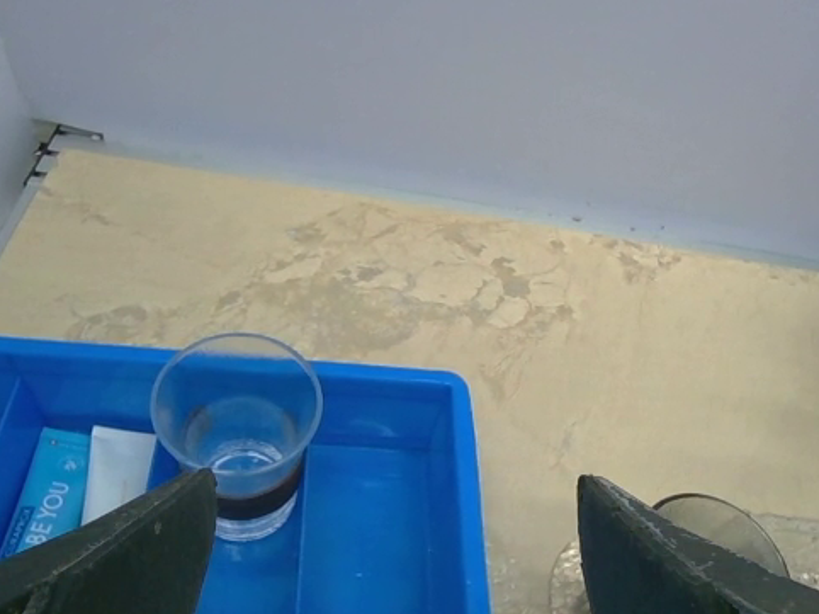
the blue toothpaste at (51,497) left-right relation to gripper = left
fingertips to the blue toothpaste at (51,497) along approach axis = 12 centimetres
